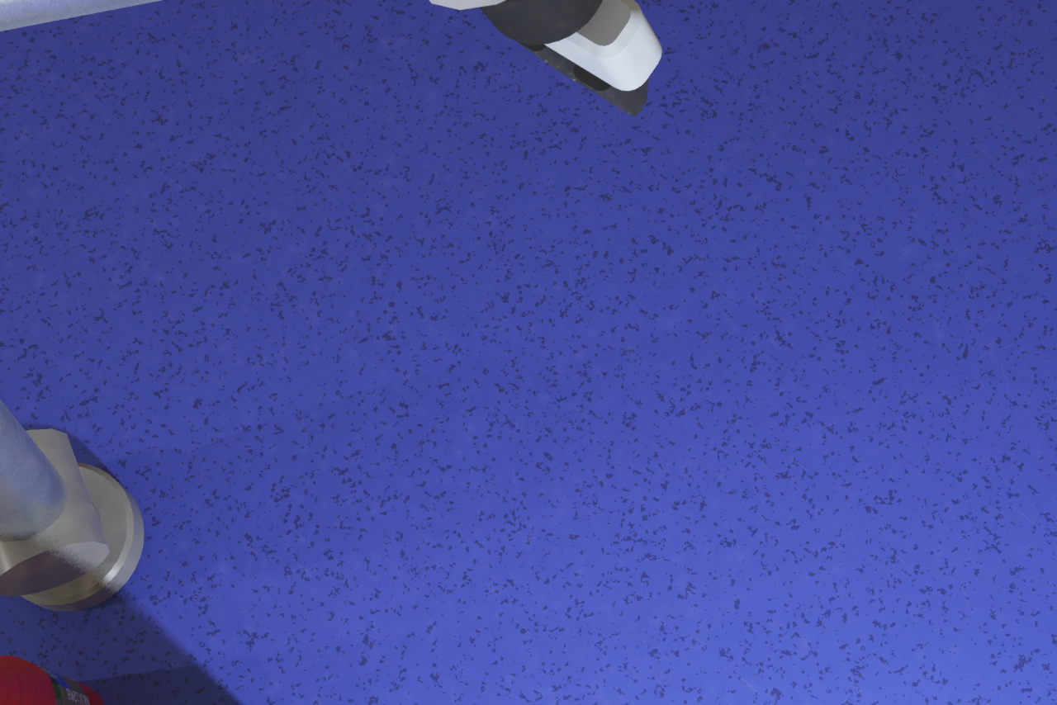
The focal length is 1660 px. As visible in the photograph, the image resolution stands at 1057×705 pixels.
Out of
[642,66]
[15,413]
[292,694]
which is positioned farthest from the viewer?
[15,413]

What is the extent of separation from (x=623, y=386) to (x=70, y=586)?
45.0 centimetres

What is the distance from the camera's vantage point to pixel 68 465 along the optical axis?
1210 millimetres

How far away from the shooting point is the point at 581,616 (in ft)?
4.12

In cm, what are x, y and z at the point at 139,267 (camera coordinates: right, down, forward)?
(-32.3, -7.1, 137.8)

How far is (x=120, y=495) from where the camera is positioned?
50.31 inches

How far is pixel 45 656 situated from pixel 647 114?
0.65m

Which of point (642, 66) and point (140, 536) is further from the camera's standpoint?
point (140, 536)

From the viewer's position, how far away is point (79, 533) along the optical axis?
1.18 m

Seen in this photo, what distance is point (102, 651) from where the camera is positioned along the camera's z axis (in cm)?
127.4

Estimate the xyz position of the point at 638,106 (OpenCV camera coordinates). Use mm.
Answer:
(66, -149, 1002)

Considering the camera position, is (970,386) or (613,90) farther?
(970,386)

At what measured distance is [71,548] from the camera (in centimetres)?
117.8

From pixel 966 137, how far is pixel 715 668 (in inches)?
18.98

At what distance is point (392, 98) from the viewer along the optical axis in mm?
1411

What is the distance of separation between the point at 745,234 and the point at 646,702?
384mm

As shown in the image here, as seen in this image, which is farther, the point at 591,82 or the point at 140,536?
the point at 140,536

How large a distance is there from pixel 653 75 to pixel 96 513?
0.58m

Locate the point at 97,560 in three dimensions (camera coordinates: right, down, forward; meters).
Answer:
(-0.317, 0.154, 1.225)

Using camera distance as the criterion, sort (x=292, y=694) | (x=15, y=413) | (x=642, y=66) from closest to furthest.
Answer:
(x=642, y=66), (x=292, y=694), (x=15, y=413)

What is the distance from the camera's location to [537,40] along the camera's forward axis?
0.85m

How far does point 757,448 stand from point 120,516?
1.617 ft

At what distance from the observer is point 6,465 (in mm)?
1053
